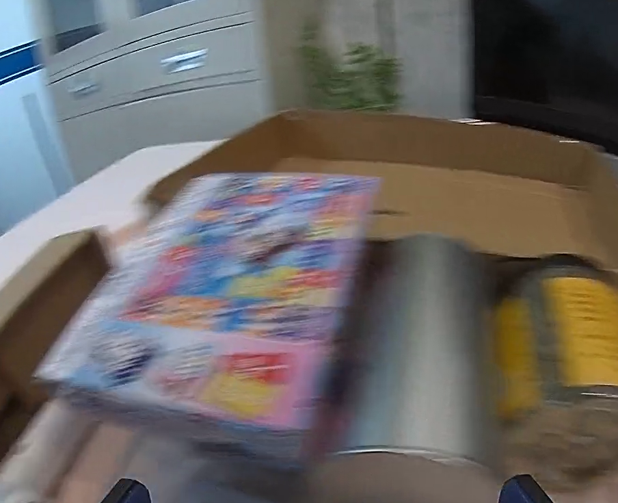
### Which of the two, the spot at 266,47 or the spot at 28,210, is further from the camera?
That would be the spot at 28,210.

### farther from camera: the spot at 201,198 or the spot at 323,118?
The spot at 323,118 is further away.

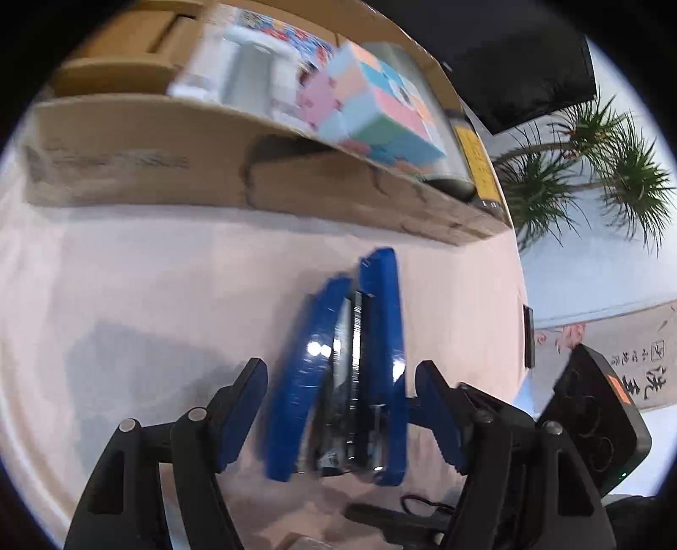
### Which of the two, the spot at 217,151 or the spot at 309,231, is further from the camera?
That would be the spot at 309,231.

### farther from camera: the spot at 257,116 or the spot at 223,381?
The spot at 223,381 is further away.

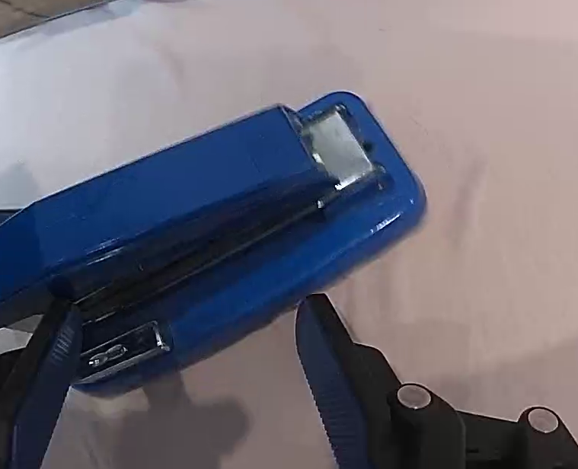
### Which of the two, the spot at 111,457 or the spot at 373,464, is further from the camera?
That would be the spot at 111,457.

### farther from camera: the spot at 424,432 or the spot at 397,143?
The spot at 397,143 is further away.

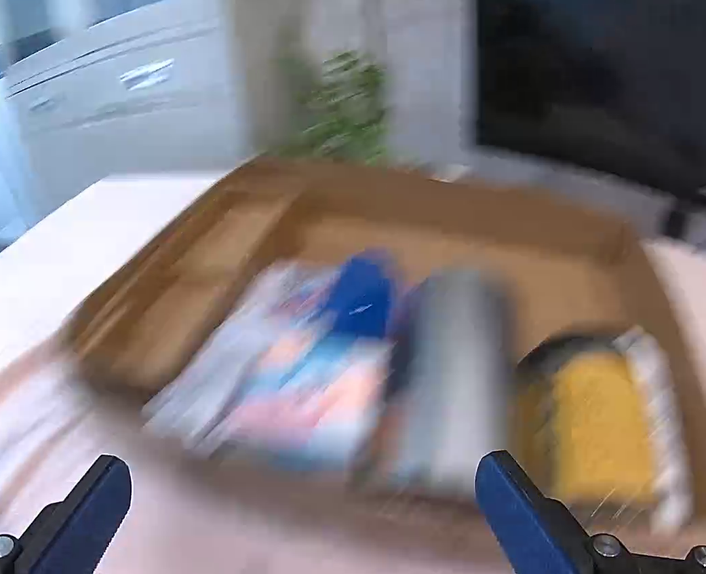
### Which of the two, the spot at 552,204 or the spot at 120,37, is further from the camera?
That would be the spot at 120,37.

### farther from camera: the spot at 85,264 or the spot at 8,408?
The spot at 85,264 is further away.

